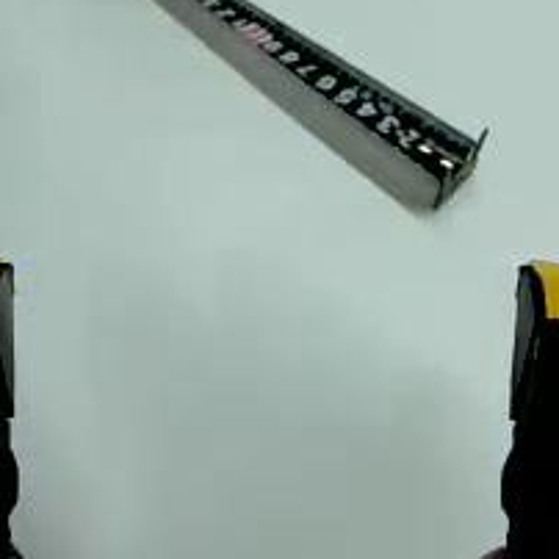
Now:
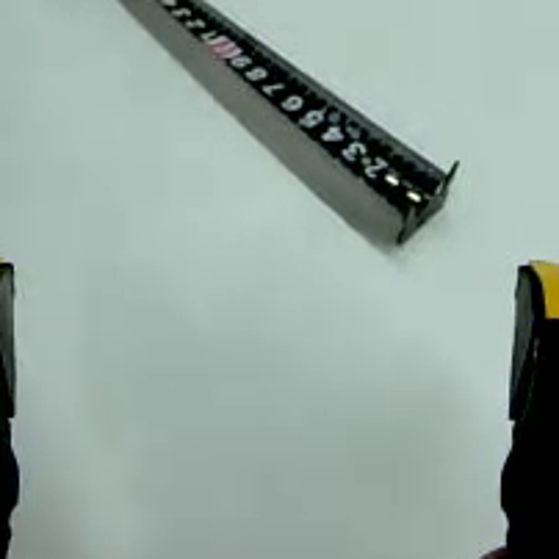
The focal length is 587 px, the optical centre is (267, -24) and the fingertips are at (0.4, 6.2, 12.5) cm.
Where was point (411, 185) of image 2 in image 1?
[445, 153]
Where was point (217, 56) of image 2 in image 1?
[250, 42]
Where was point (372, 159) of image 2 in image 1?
[405, 131]
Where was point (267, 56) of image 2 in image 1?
[297, 40]
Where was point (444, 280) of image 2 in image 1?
[454, 269]
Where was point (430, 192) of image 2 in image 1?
[462, 158]
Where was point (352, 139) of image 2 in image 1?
[385, 114]
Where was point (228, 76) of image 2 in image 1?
[262, 60]
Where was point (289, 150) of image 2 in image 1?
[325, 127]
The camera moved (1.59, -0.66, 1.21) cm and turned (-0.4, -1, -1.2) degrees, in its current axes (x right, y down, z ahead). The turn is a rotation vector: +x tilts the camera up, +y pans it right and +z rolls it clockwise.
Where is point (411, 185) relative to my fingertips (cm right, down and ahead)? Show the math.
Same point in image 1: (445, 153)
Lens distortion: noticeable, but triangulation still works here
Without the rotation = (445, 153) rotated by (0.4, 1, 1.2) degrees = (452, 153)
Parallax in x = 452 − 411 = 41 px
Pixels from centre = 452 − 267 = 185 px
Depth = (focal length × move right − pixels from centre × move ahead) ÷ parallax = (587 × 1.59 − 185 × 1.21) ÷ 41 = (933.33 − 223.85) ÷ 41 = 709.48 ÷ 41 = 17.3 cm
Right of the camera ≈ 4.5 cm
Down from the camera ≈ 6.6 cm
Offset = (right, down, depth) − fingertips = (4.5, 6.6, 17.3) − (0.4, 6.2, 12.5) = (4.1, 0.4, 4.8) cm
Between the fingers? no
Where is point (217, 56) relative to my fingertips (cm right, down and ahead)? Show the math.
Same point in image 1: (250, 42)
Lens distortion: small
Without the rotation = (250, 42) rotated by (0.4, 1, 1.2) degrees = (259, 38)
Parallax in x = 259 − 217 = 42 px
Pixels from centre = 259 − 267 = -8 px
Depth = (focal length × move right − pixels from centre × move ahead) ÷ parallax = (587 × 1.59 − (-8) × 1.21) ÷ 42 = (933.33 − (-9.68)) ÷ 42 = 943.01 ÷ 42 = 22.5 cm
Right of the camera = (x − centre x) × depth ÷ focal length = (217 − 267) × 22.5 ÷ 587 = -1.9 cm
Down from the camera = (y − centre y) × depth ÷ focal length = (56 − (-24)) × 22.5 ÷ 587 = 3.1 cm
Offset = (right, down, depth) − fingertips = (-1.9, 3.1, 22.5) − (0.4, 6.2, 12.5) = (-2.3, -3.1, 10.0) cm
Between the fingers? no
